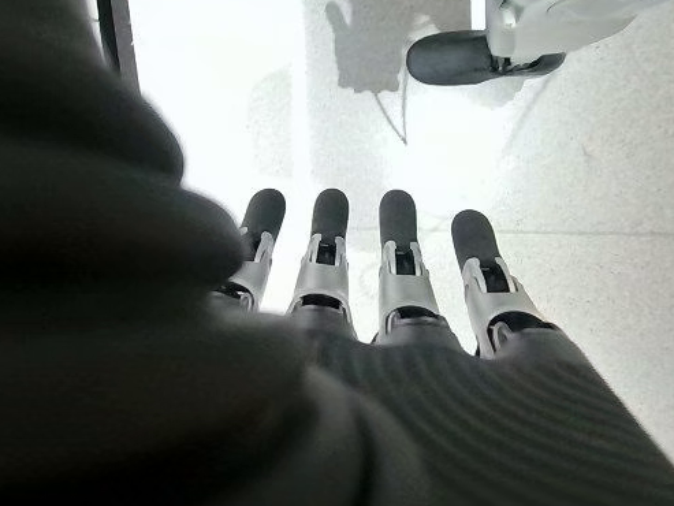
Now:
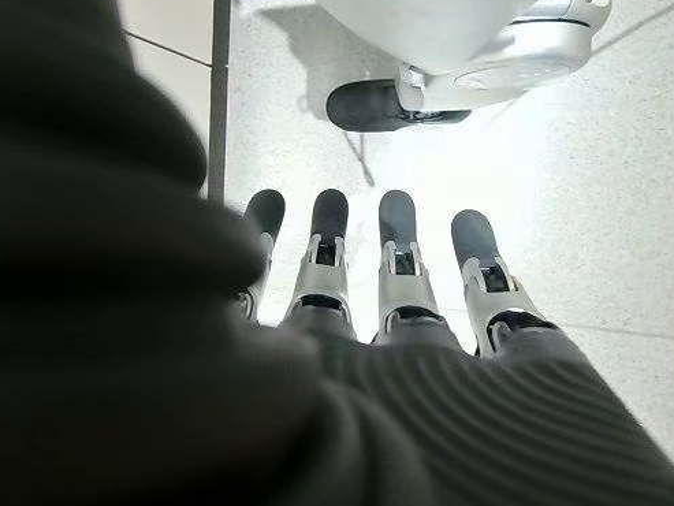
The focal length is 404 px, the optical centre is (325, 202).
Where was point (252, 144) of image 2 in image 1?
[170, 96]
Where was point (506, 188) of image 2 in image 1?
[400, 110]
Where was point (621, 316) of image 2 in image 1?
[513, 218]
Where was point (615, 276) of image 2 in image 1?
[505, 182]
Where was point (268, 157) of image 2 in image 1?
[187, 107]
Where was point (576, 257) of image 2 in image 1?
[468, 168]
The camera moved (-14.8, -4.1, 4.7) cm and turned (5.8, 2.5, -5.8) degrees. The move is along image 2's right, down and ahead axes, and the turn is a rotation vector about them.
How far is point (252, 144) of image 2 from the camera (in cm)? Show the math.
Same point in image 1: (170, 96)
Lens distortion: small
Corrected for the turn = (170, 96) rotated by (-5.8, -2.5, 5.8) degrees = (163, 121)
Shift in x = 163 - 252 = -89 px
Pixels from centre = 163 - 325 = -162 px
Depth = (focal length · move right - pixels from centre · move ahead) / shift = (404 · (-14.8) - (-162) · 4.7) / (-89) = (-5979.2 - (-761.4)) / (-89) = -5217.8 / (-89) = 58.6 cm
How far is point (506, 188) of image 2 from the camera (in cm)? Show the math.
Same point in image 1: (400, 110)
Lens distortion: small
Corrected for the turn = (400, 110) rotated by (-5.8, -2.5, 5.8) degrees = (387, 160)
Shift in x = 387 - 506 = -119 px
Pixels from centre = 387 - 325 = 62 px
Depth = (focal length · move right - pixels from centre · move ahead) / shift = (404 · (-14.8) - 62 · 4.7) / (-119) = (-5979.2 - 291.4) / (-119) = -6270.6 / (-119) = 52.7 cm
